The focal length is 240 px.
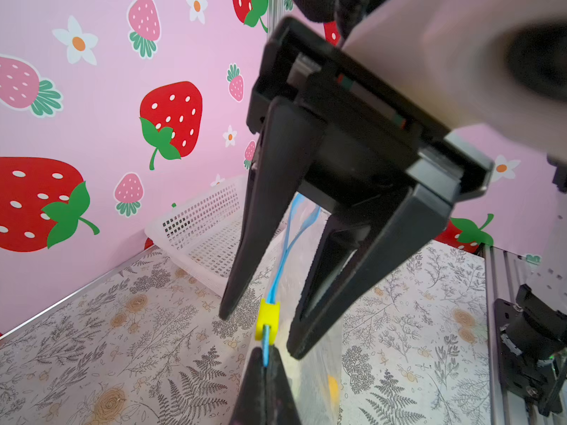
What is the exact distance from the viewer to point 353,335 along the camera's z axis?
45.6 centimetres

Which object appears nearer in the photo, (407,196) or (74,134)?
(407,196)

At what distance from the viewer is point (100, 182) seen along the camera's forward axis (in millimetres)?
482

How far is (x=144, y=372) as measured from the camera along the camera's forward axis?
36.6 centimetres

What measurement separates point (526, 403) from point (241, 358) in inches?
18.09

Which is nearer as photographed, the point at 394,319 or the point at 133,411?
the point at 133,411

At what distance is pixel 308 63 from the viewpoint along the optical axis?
3.61 inches

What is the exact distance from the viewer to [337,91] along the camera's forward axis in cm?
8.9

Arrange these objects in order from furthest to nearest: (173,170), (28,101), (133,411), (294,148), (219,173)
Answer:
(219,173) > (173,170) > (28,101) > (133,411) > (294,148)

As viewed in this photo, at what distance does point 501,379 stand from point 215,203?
673 millimetres

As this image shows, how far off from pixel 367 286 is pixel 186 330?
0.439m

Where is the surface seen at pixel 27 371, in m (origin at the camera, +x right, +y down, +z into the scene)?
(-0.420, 0.243, 0.346)

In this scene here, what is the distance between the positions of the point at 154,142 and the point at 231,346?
1.525 feet

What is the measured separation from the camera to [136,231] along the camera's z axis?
58.2 cm

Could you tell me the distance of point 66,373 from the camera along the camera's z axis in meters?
0.352

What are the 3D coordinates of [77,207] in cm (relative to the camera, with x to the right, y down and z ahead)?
(-42.4, -1.0, 45.7)

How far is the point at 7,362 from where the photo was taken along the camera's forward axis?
0.354 m

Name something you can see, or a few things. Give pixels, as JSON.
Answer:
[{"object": "light blue zipper", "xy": [280, 272]}, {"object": "yellow slider", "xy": [267, 318]}]
